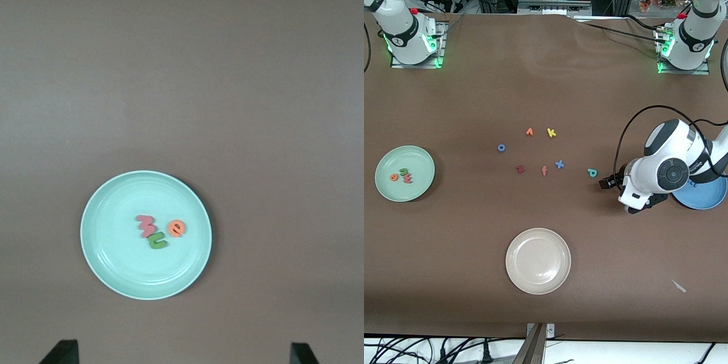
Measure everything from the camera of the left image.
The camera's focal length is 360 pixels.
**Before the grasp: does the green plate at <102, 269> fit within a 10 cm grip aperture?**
No.

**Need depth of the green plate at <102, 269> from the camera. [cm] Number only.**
56.2

